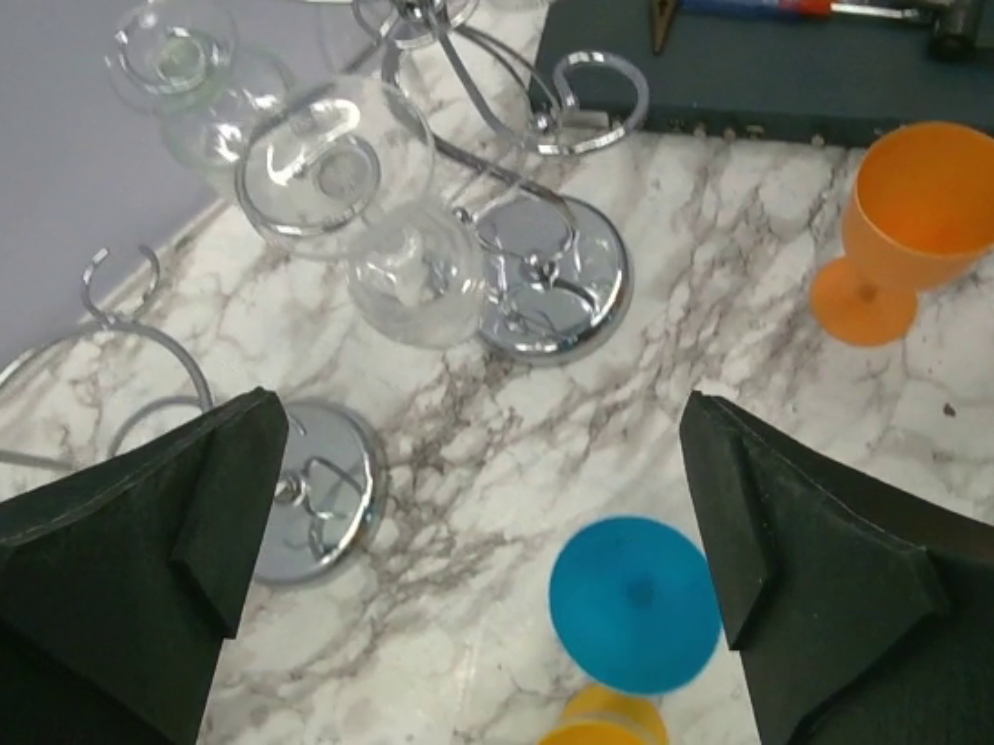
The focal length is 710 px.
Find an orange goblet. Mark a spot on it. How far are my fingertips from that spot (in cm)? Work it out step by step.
Where the fingertips would meet: at (480, 408), depth: about 14.9 cm
Orange goblet: at (936, 198), depth: about 43.0 cm
Ahead = object depth - fingertip depth = 43.0 - 14.9 = 28.1 cm
Right of the fingertips: about 26.5 cm
Down from the fingertips: about -9.1 cm
Distance = sqrt(ahead^2 + right^2 + down^2) = sqrt(28.1^2 + 26.5^2 + (-9.1)^2) = 39.7 cm
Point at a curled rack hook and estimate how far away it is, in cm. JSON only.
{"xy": [109, 318], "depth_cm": 66.2}
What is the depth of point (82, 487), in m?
0.093
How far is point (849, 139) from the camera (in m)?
0.567
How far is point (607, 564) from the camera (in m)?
0.407
